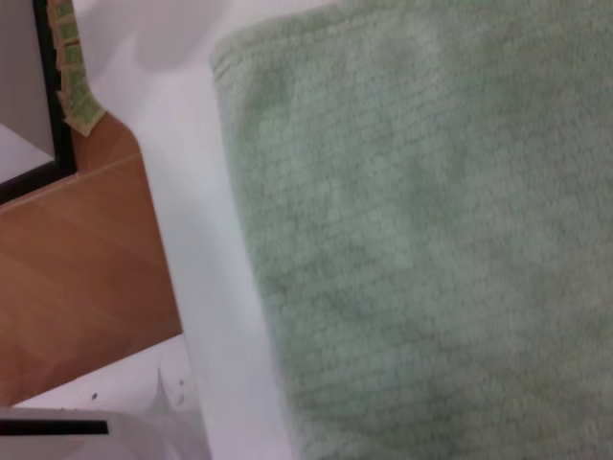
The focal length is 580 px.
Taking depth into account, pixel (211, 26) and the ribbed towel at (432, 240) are 20.0 cm apart.
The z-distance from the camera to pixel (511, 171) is 29.0 cm.
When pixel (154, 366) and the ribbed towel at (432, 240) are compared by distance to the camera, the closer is the ribbed towel at (432, 240).
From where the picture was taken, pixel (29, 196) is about 97.5 cm away.
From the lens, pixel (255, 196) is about 32.2 cm away.
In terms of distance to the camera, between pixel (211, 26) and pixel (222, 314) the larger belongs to pixel (211, 26).
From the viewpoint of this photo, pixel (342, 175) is 31.1 cm away.
